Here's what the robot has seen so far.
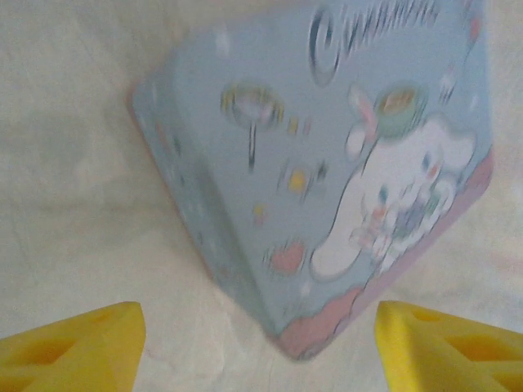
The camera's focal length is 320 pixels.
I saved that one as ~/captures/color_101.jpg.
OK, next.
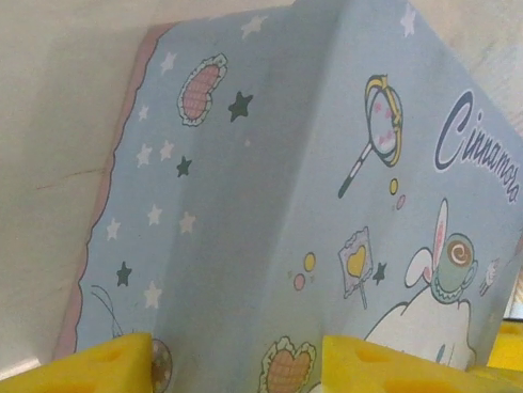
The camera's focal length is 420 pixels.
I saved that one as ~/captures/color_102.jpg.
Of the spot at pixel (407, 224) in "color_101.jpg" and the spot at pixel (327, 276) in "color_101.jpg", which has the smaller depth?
spot at pixel (327, 276) in "color_101.jpg"
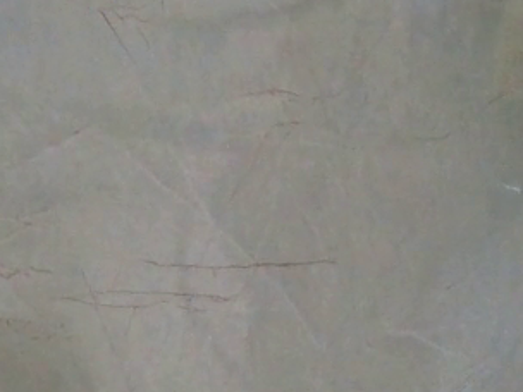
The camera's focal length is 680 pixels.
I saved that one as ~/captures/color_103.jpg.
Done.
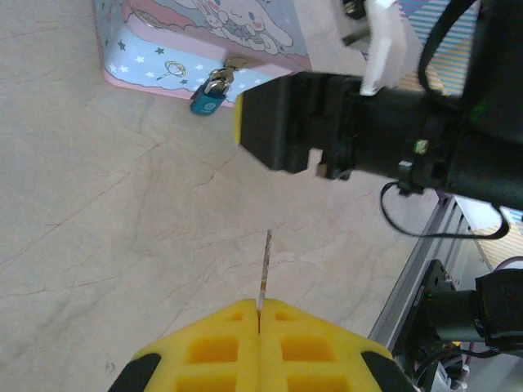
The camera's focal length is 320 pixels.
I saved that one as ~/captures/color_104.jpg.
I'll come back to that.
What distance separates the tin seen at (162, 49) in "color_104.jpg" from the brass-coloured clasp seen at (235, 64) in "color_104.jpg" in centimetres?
5.7
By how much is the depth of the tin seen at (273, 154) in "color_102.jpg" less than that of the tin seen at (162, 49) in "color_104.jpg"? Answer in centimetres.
14.3
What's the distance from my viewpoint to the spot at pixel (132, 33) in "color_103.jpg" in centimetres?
12.7
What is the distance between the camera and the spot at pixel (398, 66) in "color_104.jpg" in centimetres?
20.2
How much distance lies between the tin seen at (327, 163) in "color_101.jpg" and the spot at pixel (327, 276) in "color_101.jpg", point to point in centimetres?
4.6
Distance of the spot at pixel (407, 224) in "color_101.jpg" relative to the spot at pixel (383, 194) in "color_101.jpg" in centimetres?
2.7
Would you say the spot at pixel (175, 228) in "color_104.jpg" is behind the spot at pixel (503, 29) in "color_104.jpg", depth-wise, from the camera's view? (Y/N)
Y.
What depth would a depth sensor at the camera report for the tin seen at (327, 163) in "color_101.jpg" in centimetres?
12.0
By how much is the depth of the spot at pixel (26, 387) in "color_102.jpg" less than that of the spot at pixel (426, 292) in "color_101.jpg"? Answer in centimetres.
25.8
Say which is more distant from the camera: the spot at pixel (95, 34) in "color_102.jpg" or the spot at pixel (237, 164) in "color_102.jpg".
spot at pixel (95, 34) in "color_102.jpg"
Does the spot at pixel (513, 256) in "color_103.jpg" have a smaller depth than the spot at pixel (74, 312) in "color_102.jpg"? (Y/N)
N.
